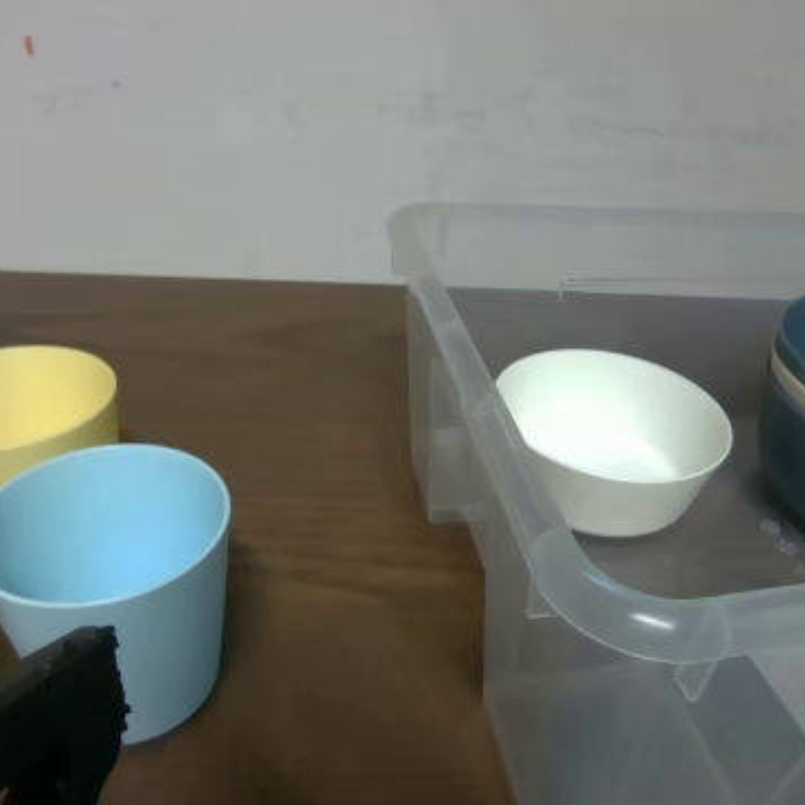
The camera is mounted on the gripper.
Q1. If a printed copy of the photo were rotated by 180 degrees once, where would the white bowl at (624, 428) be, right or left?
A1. left

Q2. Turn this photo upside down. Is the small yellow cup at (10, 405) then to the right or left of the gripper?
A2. right

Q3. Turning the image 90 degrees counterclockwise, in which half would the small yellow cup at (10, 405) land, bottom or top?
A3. bottom

